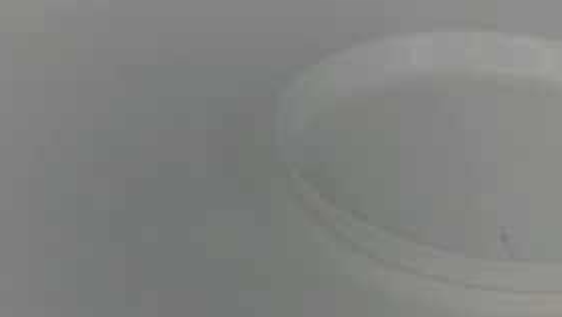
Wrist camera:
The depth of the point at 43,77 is 467 mm.
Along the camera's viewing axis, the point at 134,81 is 464 mm out.
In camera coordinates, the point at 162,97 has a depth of 451 mm.
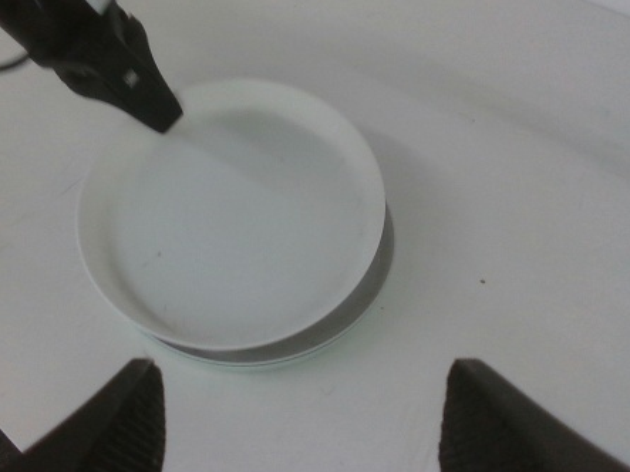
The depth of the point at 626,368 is 385 mm.
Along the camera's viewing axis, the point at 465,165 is 480 mm out.
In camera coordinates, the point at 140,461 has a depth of 98 mm.
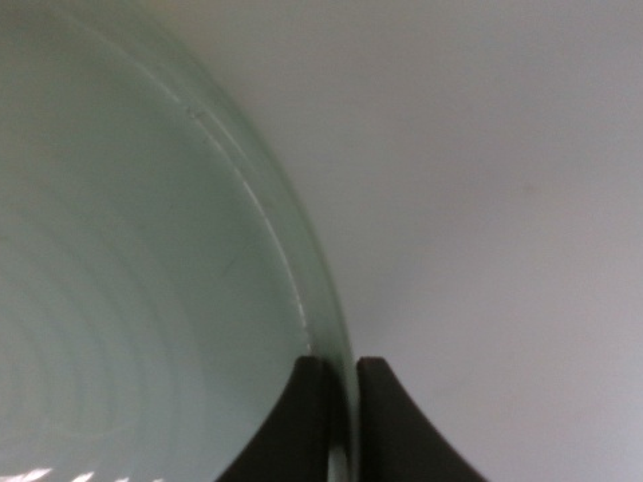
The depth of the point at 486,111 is 136 mm.
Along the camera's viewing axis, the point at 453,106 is 136 mm out.
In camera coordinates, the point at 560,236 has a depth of 144 mm.
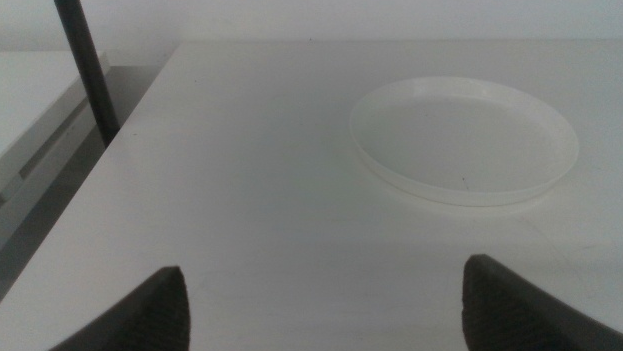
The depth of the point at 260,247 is 304 mm.
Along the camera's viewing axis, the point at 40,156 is 423 mm out.
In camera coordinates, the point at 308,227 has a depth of 318 mm.
